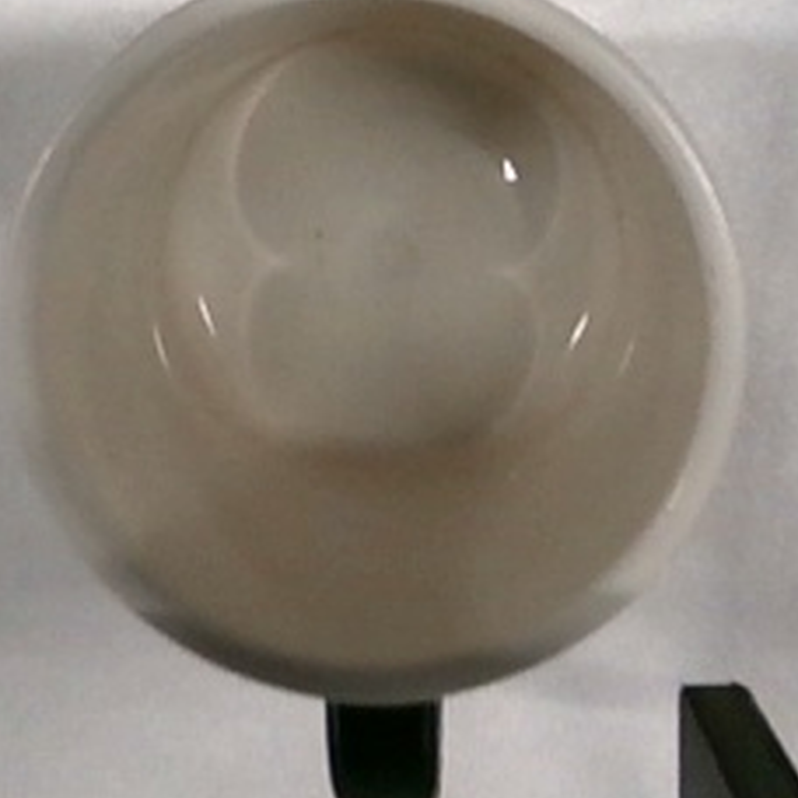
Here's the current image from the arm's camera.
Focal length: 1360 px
Tell me the width of the cup in the real world.
12.1 centimeters
Can you tell how far the cup is from the camera?
25.3 centimeters
